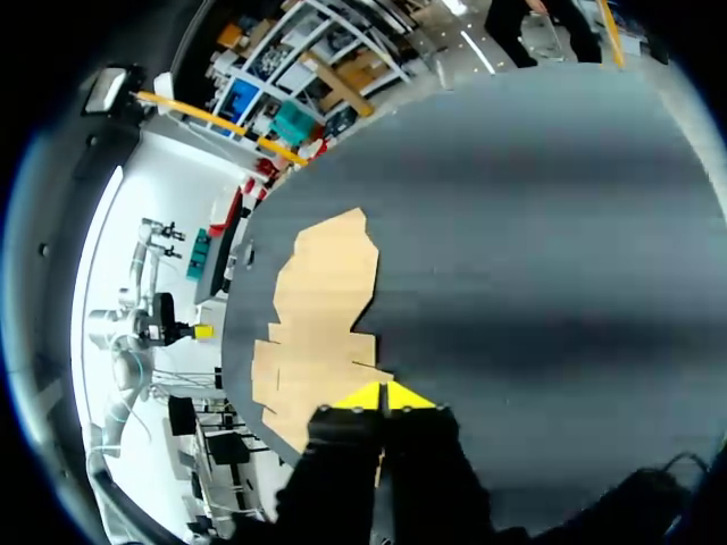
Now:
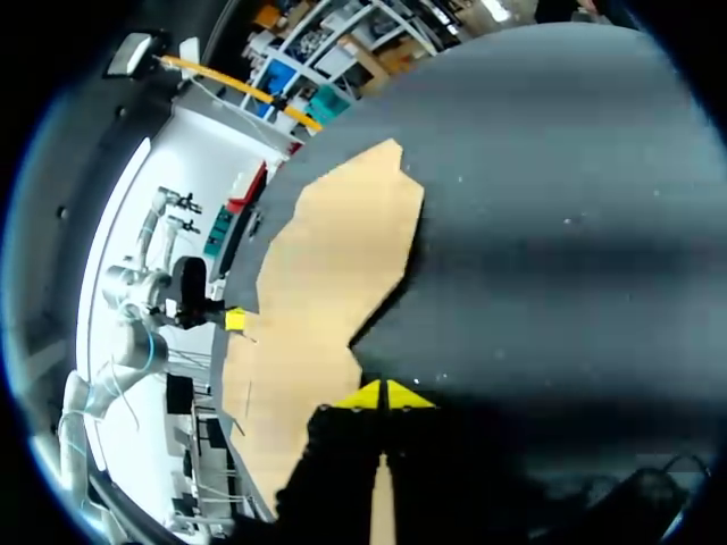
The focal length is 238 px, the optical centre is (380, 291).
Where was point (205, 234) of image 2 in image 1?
[186, 258]
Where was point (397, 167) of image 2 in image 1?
[362, 230]
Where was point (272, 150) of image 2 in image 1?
[237, 166]
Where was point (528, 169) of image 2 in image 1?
[425, 241]
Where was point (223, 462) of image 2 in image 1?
[229, 479]
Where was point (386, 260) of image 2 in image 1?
[362, 290]
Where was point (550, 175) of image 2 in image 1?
[434, 245]
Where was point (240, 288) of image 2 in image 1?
[248, 311]
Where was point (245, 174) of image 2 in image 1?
[221, 198]
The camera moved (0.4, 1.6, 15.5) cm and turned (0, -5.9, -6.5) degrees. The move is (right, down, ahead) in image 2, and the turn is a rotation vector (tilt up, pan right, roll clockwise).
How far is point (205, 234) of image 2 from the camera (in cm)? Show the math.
In image 1: (186, 258)
Lens distortion: too large to triangulate
Estimated depth ≈ 234.1 cm
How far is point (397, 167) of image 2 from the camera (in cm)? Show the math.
In image 1: (362, 230)
Lens distortion: too large to triangulate
Estimated depth ≈ 17.1 cm
